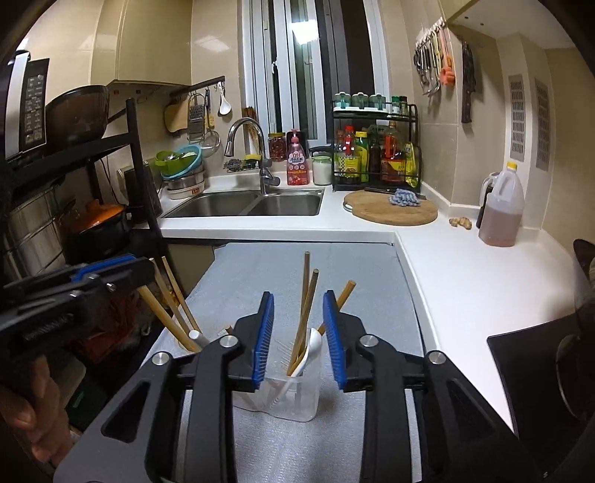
Can you tell how far pixel column 167, row 97 is from the camera? Use a full sentence. -> Relative to the camera, pixel column 167, row 97 sits at a depth of 40.1 inches.
Estimate the distance between the camera and pixel column 131, row 125. Use a full sentence. -> From the lens, pixel column 131, row 125 is about 20.7 inches away.
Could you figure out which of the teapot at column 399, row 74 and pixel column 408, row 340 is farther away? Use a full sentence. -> This photo doesn't show any teapot.
Compute the norm of the vector from the black shelf rack at column 137, row 156 to pixel column 472, row 164. Use a full sentence. -> In the real scene, the black shelf rack at column 137, row 156 and pixel column 472, row 164 are separated by 43.5 inches, point to point.
Which is farther away in this picture, pixel column 369, row 67 or the white spoon at column 310, row 348? Use a full sentence. -> Between pixel column 369, row 67 and the white spoon at column 310, row 348, the more distant from the lens is pixel column 369, row 67.
Can you estimate how far the round cutting board at column 390, row 212 is from pixel column 250, row 183? Use a full sentence. -> The Euclidean distance from pixel column 250, row 183 to the round cutting board at column 390, row 212 measures 31.1 inches.
